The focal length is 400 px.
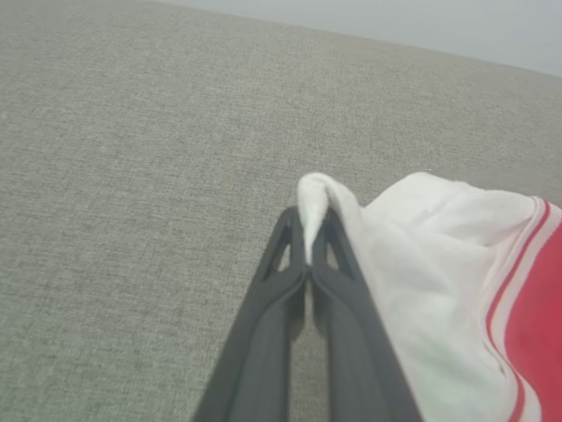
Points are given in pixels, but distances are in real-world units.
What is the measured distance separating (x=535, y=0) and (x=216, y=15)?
1.572ft

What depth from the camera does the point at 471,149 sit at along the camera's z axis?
0.878ft

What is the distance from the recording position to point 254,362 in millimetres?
65

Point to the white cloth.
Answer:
(421, 267)

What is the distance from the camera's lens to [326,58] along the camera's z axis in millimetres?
352

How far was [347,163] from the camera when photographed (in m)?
0.243

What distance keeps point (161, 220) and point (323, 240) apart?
0.433ft

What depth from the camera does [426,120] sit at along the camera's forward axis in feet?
0.947

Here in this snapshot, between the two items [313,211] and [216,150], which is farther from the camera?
[216,150]

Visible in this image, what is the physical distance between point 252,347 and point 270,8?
62.5cm

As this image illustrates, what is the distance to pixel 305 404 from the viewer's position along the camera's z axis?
6.02 inches

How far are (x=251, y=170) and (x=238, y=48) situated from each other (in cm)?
16.6

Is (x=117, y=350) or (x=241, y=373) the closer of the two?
(x=241, y=373)

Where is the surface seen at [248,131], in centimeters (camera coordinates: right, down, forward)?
(-2.1, -5.2, 25.7)

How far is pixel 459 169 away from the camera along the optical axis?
250 mm

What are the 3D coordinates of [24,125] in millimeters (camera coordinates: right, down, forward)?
(-150, -50, 243)

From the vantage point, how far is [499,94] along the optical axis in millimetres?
343

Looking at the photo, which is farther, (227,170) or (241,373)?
(227,170)
